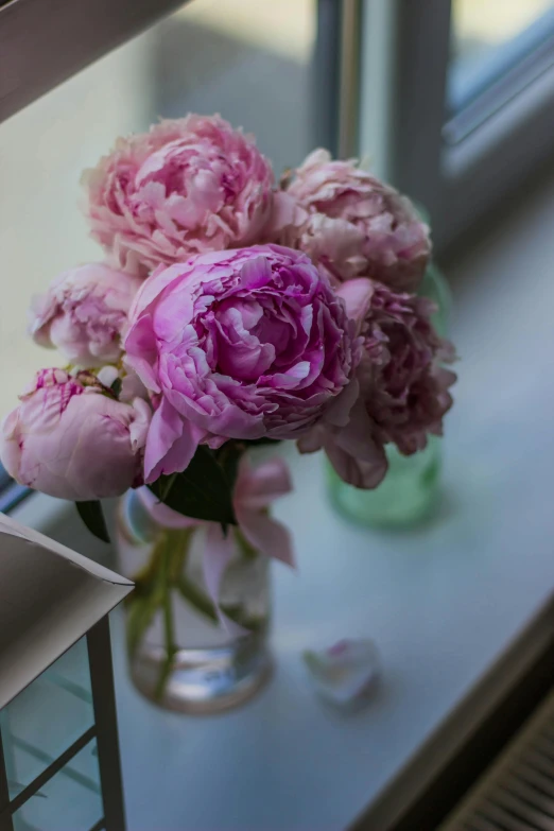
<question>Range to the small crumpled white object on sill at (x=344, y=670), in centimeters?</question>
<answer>110.5 cm</answer>
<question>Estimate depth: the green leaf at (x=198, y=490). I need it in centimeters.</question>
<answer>84.0 cm</answer>
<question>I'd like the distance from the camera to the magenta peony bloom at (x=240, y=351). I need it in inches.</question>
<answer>29.5 in</answer>
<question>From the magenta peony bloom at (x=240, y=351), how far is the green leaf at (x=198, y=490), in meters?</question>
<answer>0.115 m</answer>
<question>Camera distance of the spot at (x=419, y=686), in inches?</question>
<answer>43.5 in</answer>
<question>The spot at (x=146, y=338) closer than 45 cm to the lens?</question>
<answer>no</answer>
